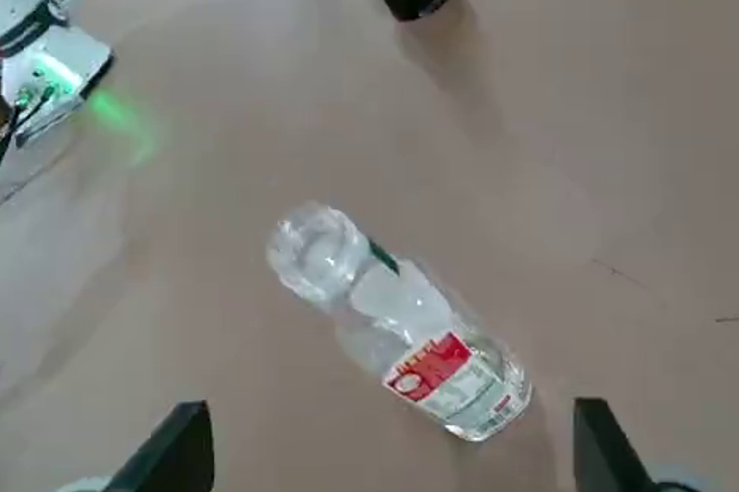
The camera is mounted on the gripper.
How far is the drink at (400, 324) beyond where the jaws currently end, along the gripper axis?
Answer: Counting only the direction the gripper points, the drink at (400, 324) is ahead of the jaw tips by 13.9 cm.
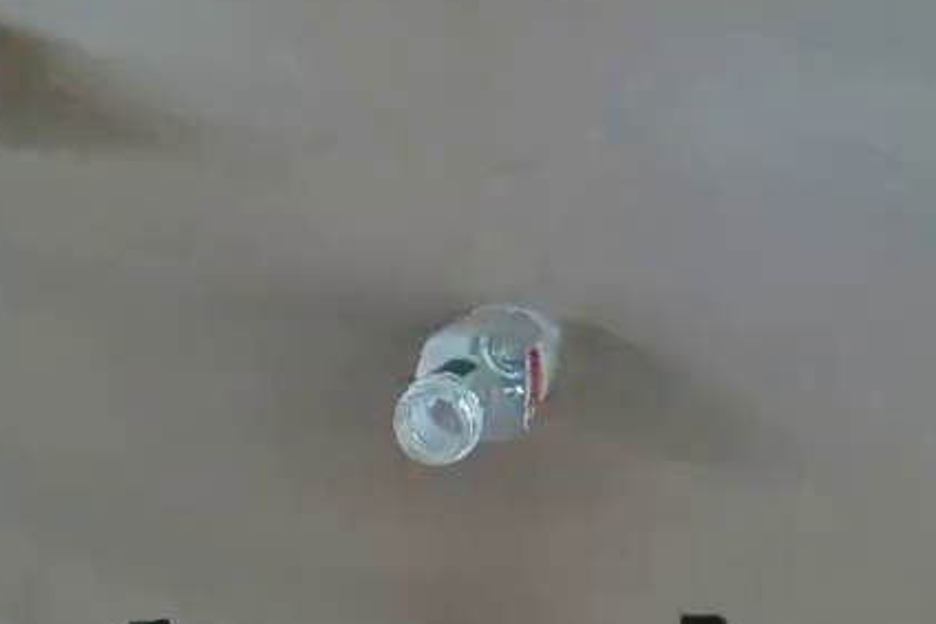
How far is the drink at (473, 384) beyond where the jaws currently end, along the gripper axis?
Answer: Counting only the direction the gripper points, the drink at (473, 384) is ahead of the jaw tips by 25.6 cm.
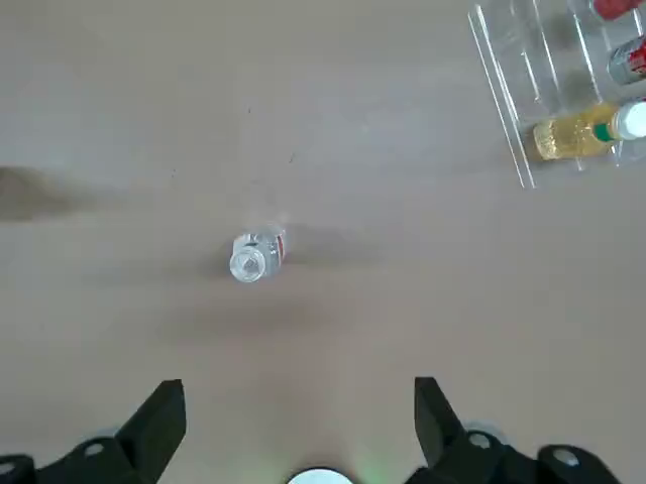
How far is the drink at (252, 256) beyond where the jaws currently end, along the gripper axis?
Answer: Counting only the direction the gripper points, the drink at (252, 256) is ahead of the jaw tips by 30.8 cm.
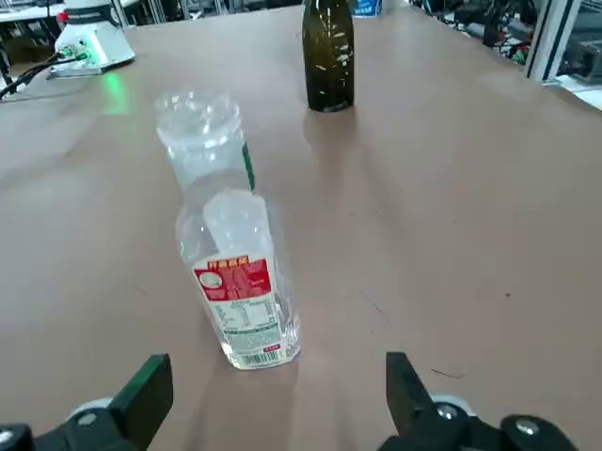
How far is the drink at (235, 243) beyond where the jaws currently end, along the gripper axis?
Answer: Counting only the direction the gripper points, the drink at (235, 243) is ahead of the jaw tips by 4.8 cm.
